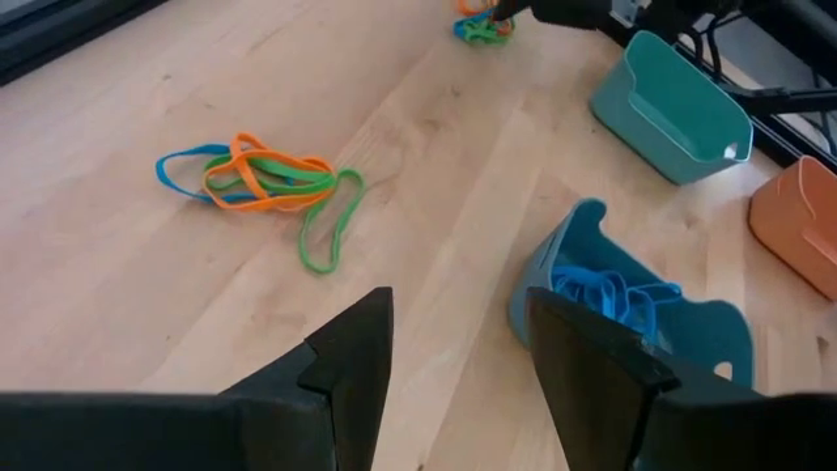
In its own camera frame, must the tool tip rise or drop to point straight at the blue basket at pixel 701,327?
A) up
B) down
B) down
So how far away from us is the blue basket at pixel 701,327 in this picture?
A) 8 cm
B) 16 cm
C) 30 cm
D) 4 cm
C) 30 cm
Where is the blue basket at pixel 701,327 left-right relative to the gripper fingers, and how far?
A) 19 cm to the left
B) 19 cm to the right
B) 19 cm to the right
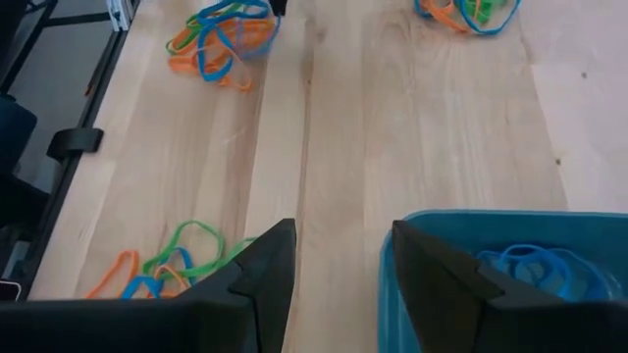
In its own camera frame, must the tool tip rise or drop to point straight at the blue plastic tub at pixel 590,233?
A) down
B) up
A) down
So how far away from us is the blue plastic tub in this picture?
A) 11 cm
B) 17 cm
C) 7 cm
B) 17 cm
Where is the blue plastic tub left-right relative to the gripper fingers, and how far?
A) 14 cm to the right
B) 14 cm to the left
A) 14 cm to the right
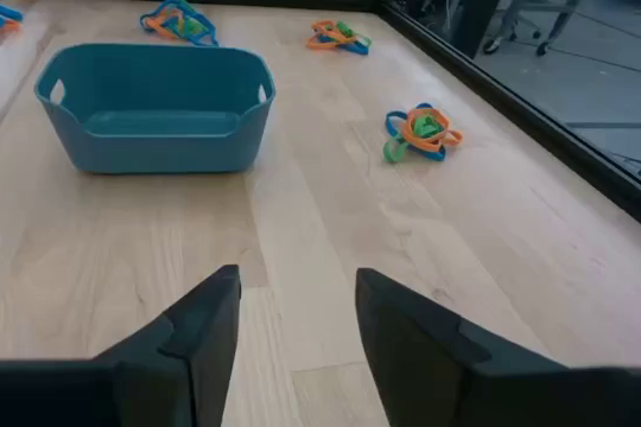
In its own camera frame, must the tool tip rise or drop to point straight at the blue plastic tub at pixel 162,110?
A) down
B) up
B) up
So how far away from us is the blue plastic tub in this picture?
A) 33 cm
B) 16 cm
A) 33 cm
Where is the blue plastic tub left-right relative to the gripper fingers, and how far?
A) 10 cm to the right
B) 10 cm to the left
B) 10 cm to the left
